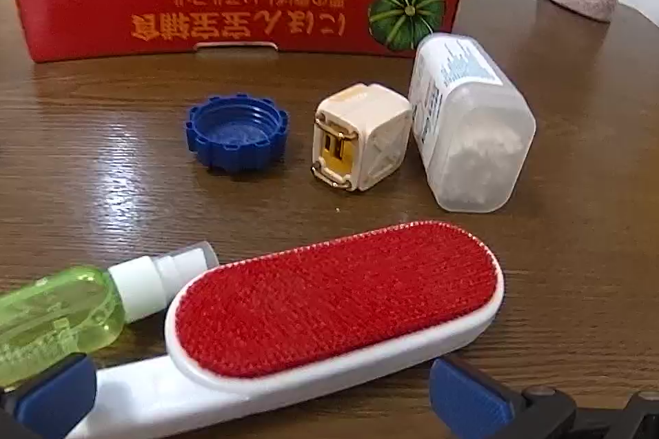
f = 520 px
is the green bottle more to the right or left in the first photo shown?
Left

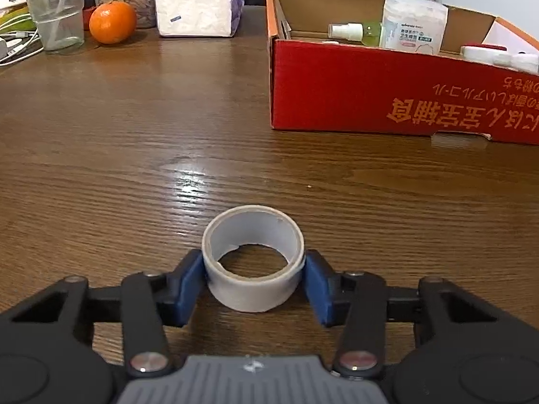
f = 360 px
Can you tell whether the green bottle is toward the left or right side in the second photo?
Right

